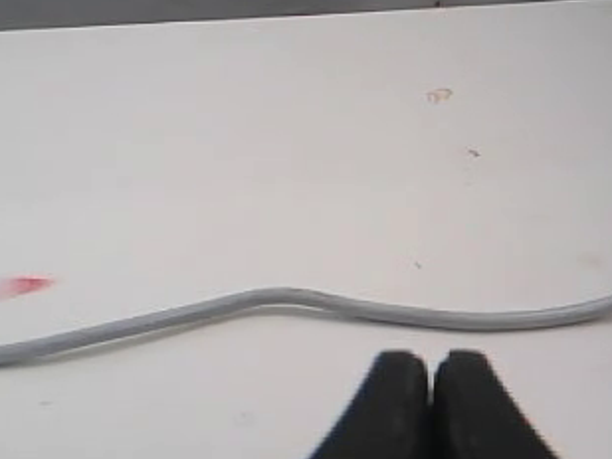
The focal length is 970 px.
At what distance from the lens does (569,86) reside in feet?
1.851

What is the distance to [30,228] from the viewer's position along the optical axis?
496 millimetres

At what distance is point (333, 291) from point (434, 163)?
0.115m

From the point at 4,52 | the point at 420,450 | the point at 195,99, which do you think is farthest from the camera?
the point at 4,52

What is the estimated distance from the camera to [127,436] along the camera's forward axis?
1.233 ft

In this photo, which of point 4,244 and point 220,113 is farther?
point 220,113

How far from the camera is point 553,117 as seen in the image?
1.758ft

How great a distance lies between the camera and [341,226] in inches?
18.56

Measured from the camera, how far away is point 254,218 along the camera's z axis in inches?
19.03

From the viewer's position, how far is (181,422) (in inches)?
14.89

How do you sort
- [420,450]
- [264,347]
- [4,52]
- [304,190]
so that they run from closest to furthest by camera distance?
[420,450], [264,347], [304,190], [4,52]

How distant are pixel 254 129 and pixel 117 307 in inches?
6.20

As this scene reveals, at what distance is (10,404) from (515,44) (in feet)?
1.250

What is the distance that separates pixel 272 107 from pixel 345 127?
5.2 cm

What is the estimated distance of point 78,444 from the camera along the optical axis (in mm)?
375

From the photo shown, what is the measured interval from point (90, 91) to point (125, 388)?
26.7 centimetres

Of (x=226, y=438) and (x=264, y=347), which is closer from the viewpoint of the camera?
(x=226, y=438)

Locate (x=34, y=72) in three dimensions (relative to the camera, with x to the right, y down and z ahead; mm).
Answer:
(-170, -100, 641)

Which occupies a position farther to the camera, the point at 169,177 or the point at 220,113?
the point at 220,113

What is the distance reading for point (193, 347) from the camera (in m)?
0.412

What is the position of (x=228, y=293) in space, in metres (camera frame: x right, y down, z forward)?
(-0.034, 0.028, 0.439)

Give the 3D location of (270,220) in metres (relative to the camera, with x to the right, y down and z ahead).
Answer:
(-0.017, -0.004, 0.480)
